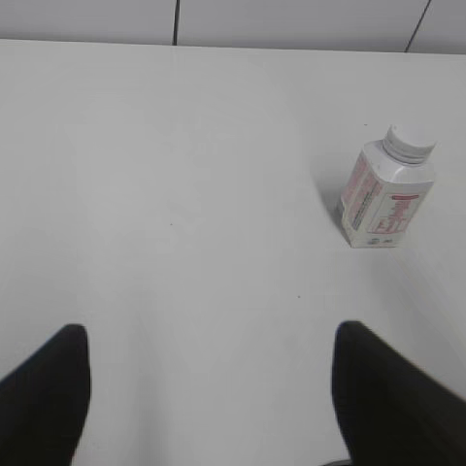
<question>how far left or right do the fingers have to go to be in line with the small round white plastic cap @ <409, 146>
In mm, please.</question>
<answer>136 mm right</answer>
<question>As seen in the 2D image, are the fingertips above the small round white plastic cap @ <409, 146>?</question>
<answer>no</answer>
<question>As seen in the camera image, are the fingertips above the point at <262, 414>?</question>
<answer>yes</answer>
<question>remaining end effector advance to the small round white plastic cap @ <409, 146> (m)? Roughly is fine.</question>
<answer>0.22 m</answer>
